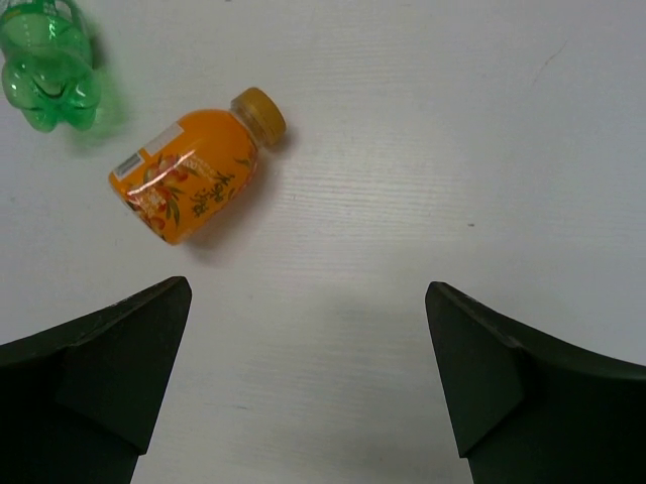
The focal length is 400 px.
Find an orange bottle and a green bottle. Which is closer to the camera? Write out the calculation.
Orange bottle: pixel (198, 165), depth ≈ 24.8 cm
Green bottle: pixel (50, 83), depth ≈ 27.8 cm
Compare the depths: 24.8 < 27.8
Answer: orange bottle
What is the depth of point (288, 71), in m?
0.311
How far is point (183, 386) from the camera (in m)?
0.303
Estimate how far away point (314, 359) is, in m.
0.285
